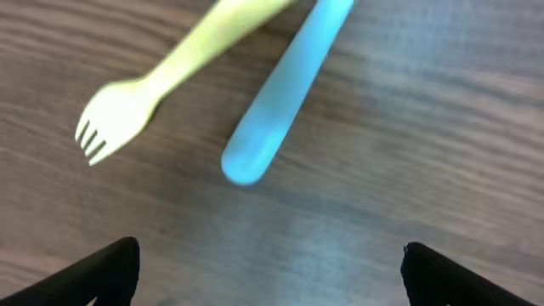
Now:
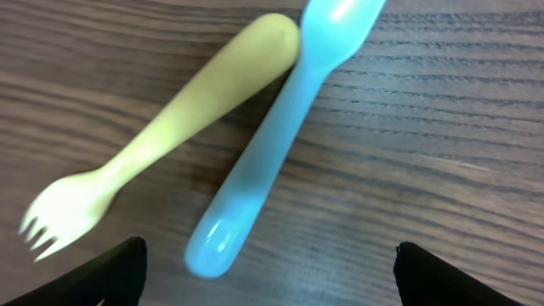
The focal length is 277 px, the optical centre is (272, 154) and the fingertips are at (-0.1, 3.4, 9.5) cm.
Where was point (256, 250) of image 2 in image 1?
[287, 161]
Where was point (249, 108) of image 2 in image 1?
[280, 25]
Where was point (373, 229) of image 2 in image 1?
[403, 144]
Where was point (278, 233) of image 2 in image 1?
[309, 145]
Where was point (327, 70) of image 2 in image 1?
out of view
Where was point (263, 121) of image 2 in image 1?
[292, 42]
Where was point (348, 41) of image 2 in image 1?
out of view
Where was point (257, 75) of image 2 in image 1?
out of view
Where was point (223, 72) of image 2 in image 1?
out of view
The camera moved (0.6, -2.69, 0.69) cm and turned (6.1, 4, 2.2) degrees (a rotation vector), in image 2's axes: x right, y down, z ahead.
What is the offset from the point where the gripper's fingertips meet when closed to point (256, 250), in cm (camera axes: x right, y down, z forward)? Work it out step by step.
In image 1: (287, 161)
Lens distortion: small
With the camera's turn undone = (287, 161) rotated by (-6.1, -4, -2.2) degrees = (269, 190)
Shift in y = 190 - 250 = -60 px
Pixels from centre = 190 - 154 = 36 px
Depth = (focal length * move down - pixels from centre * move ahead) / shift = (277 * (-2.69) - 36 * 0.69) / (-60) = (-745.13 - 24.84) / (-60) = -769.97 / (-60) = 12.8 cm
Right of the camera = (x - centre x) * depth / focal length = (256 - 272) * 12.8 / 277 = -0.7 cm
Down from the camera = (y - centre y) * depth / focal length = (250 - 154) * 12.8 / 277 = 4.4 cm
From the fingertips = (right, down, depth) - fingertips = (-0.7, 4.4, 12.8) - (-0.1, 3.4, 9.5) = (-0.6, 1.0, 3.3) cm
Between the fingers? no
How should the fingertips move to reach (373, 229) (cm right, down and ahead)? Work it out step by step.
In image 1: (403, 144)
Lens distortion: small
With the camera's turn undone = (403, 144) rotated by (-6.1, -4, -2.2) degrees = (380, 169)
Shift in y = 169 - 229 = -60 px
Pixels from centre = 169 - 154 = 15 px
Depth = (focal length * move down - pixels from centre * move ahead) / shift = (277 * (-2.69) - 15 * 0.69) / (-60) = (-745.13 - 10.35) / (-60) = -755.48 / (-60) = 12.6 cm
Right of the camera = (x - centre x) * depth / focal length = (373 - 272) * 12.6 / 277 = 4.6 cm
Down from the camera = (y - centre y) * depth / focal length = (229 - 154) * 12.6 / 277 = 3.4 cm
From the fingertips = (right, down, depth) - fingertips = (4.6, 3.4, 12.6) - (-0.1, 3.4, 9.5) = (4.7, 0.0, 3.1) cm
Between the fingers? no
